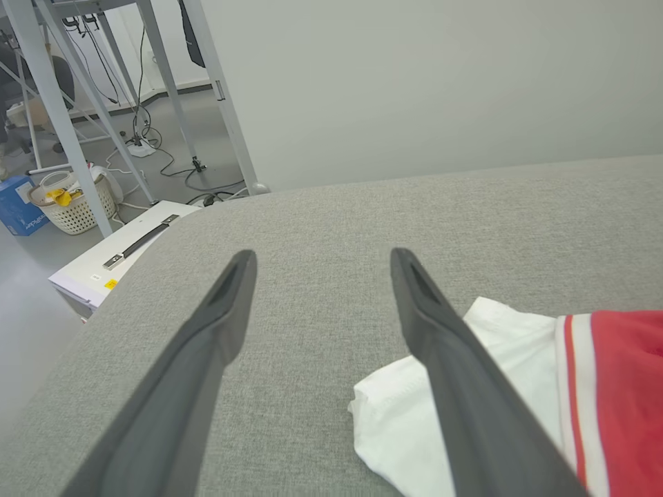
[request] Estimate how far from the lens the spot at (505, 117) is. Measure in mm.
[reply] ~523 mm.
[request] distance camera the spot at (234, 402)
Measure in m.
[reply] ~0.196 m.
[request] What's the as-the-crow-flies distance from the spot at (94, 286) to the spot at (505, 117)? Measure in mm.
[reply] ~763 mm.
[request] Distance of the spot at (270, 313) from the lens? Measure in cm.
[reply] ~24.3 cm.
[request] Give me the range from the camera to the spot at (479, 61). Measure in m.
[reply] ~0.477 m.
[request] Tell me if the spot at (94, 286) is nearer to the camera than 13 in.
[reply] No.
